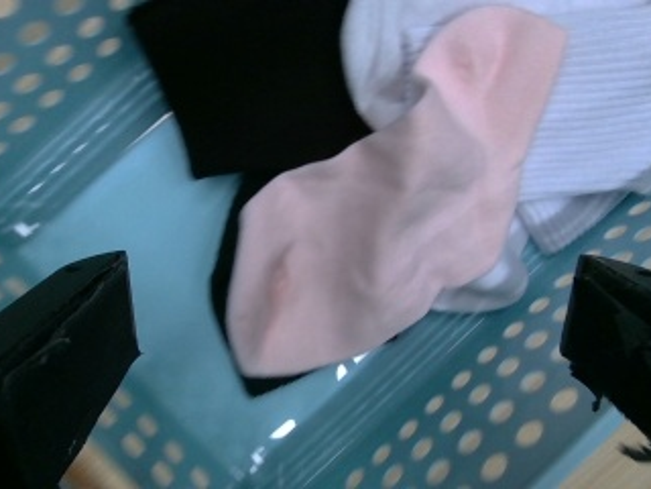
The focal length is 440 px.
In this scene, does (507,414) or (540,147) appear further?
(540,147)

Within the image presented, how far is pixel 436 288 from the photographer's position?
0.182 meters

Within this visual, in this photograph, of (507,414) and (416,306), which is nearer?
(507,414)

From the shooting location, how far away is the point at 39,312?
6.5 centimetres

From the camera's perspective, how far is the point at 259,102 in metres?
0.169

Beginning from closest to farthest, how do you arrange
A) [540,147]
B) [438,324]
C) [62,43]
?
[62,43]
[540,147]
[438,324]

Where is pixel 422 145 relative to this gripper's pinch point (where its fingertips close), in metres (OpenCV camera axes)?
(0.028, -0.041, 0.037)

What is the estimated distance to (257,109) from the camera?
0.169 meters

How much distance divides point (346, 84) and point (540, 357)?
0.408 feet

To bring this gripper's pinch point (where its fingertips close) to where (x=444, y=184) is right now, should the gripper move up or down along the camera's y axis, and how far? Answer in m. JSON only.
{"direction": "up", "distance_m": 0.029}

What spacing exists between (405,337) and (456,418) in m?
0.044

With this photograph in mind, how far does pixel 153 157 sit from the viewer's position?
0.630 ft

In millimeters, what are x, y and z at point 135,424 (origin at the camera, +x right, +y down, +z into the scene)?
(-75, 71, 170)

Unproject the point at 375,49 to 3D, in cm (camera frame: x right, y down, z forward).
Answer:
(1.8, -7.3, 16.5)

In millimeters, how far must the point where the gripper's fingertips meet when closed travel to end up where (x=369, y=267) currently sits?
58

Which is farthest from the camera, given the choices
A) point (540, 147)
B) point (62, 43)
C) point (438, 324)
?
point (438, 324)

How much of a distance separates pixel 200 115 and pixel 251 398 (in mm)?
124

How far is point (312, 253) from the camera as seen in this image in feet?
0.613

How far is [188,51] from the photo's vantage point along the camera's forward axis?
0.159 metres

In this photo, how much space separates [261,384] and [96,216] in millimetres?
103

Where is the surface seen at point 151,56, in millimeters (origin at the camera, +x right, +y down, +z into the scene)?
(-64, -69, 158)

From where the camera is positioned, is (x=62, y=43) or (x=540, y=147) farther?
(x=540, y=147)

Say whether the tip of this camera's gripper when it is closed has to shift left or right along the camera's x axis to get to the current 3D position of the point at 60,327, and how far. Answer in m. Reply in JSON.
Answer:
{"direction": "left", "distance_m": 0.046}

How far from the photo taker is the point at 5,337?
0.059m

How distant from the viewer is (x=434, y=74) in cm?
15.9

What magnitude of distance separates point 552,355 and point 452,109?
0.095m

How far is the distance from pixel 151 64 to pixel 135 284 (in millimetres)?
92
